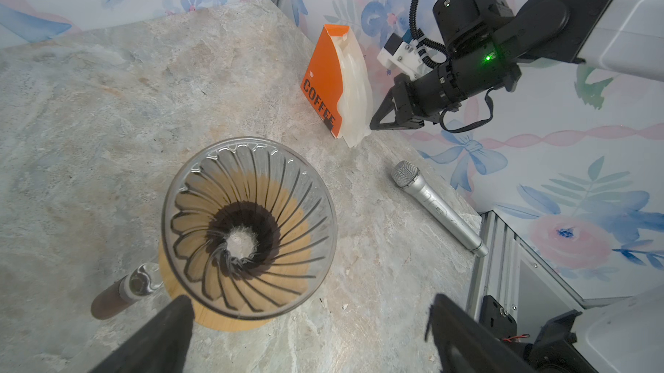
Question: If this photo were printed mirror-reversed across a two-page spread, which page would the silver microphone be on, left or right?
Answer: left

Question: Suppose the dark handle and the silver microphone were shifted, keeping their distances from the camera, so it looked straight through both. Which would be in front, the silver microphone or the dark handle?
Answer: the dark handle

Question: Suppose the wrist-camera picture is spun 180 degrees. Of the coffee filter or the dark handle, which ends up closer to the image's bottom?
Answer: the coffee filter

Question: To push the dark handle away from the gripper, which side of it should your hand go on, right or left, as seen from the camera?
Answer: right

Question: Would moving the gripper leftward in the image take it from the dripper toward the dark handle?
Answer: yes

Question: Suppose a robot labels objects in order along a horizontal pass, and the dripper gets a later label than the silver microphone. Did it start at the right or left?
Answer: right

